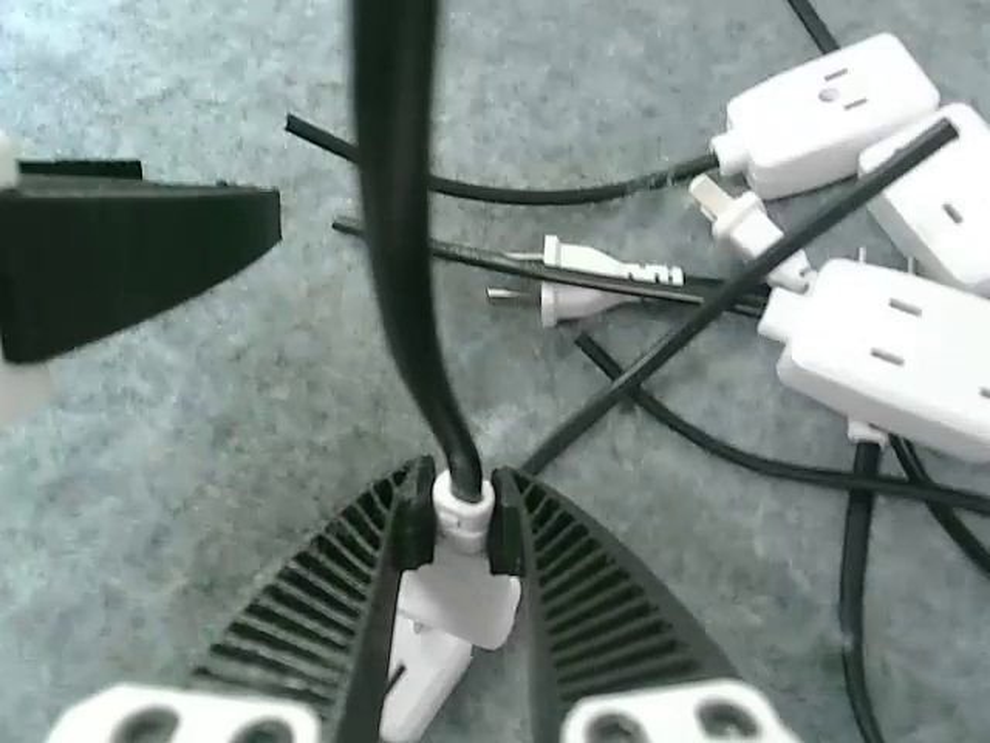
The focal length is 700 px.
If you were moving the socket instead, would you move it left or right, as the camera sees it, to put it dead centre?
Left
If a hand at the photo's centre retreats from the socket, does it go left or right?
Left
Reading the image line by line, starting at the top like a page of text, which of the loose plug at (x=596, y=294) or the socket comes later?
The loose plug
